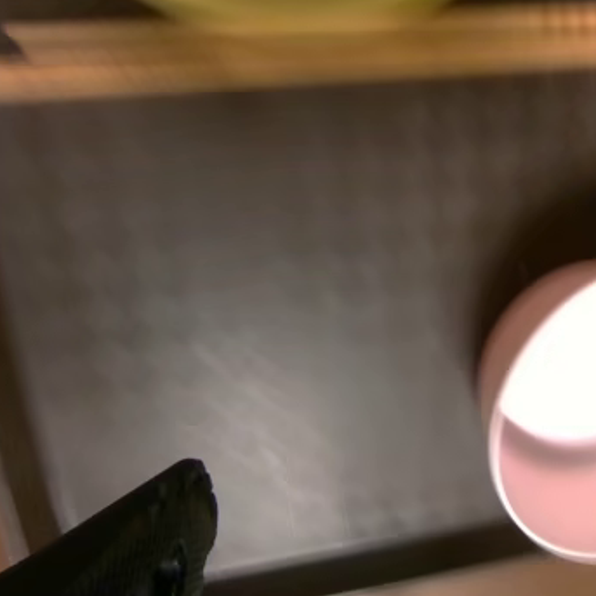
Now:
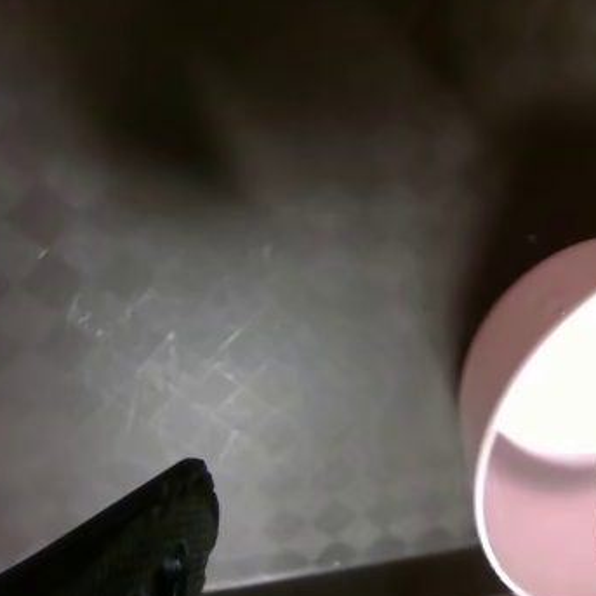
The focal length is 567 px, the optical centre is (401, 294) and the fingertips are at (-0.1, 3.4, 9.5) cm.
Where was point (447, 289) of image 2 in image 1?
[463, 313]
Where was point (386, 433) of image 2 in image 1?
[423, 429]
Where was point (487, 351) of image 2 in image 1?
[493, 358]
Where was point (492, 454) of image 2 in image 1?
[504, 437]
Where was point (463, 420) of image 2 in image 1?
[482, 415]
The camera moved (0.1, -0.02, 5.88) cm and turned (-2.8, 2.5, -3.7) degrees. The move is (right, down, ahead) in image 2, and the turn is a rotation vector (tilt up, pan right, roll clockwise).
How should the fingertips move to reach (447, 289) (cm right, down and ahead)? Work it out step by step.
Match in image 1: (463, 313)
Lens distortion: small
With the camera's turn undone = (463, 313) rotated by (2.8, -2.5, 3.7) degrees = (438, 288)
Disparity in x = 438 - 447 = -9 px, too small to triangulate
Depth by eye: about 17.1 cm
Right of the camera = (x - centre x) * depth / focal length = (447 - 401) * 17.1 / 567 = 1.4 cm
Down from the camera = (y - centre y) * depth / focal length = (289 - 294) * 17.1 / 567 = -0.2 cm
Offset = (right, down, depth) - fingertips = (1.4, -0.2, 17.1) - (-0.1, 3.4, 9.5) = (1.5, -3.6, 7.6) cm
If I closed now, would that point be between the fingertips? no
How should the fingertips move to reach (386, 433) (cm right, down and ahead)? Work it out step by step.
Match in image 1: (423, 429)
Lens distortion: small
With the camera's turn undone = (423, 429) rotated by (2.8, -2.5, 3.7) degrees = (390, 400)
Disparity in y = 400 - 433 = -33 px
Pixels from centre = 400 - 294 = 106 px
Depth = (focal length * move down - pixels from centre * move ahead) / disparity = (567 * (-0.02) - 106 * 5.88) / (-33) = (-11.34 - 623.28) / (-33) = -634.62 / (-33) = 19.2 cm
Right of the camera = (x - centre x) * depth / focal length = (386 - 401) * 19.2 / 567 = -0.5 cm
Down from the camera = (y - centre y) * depth / focal length = (433 - 294) * 19.2 / 567 = 4.7 cm
Offset = (right, down, depth) - fingertips = (-0.5, 4.7, 19.2) - (-0.1, 3.4, 9.5) = (-0.4, 1.3, 9.7) cm
If I closed now, would that point be between the fingertips? no
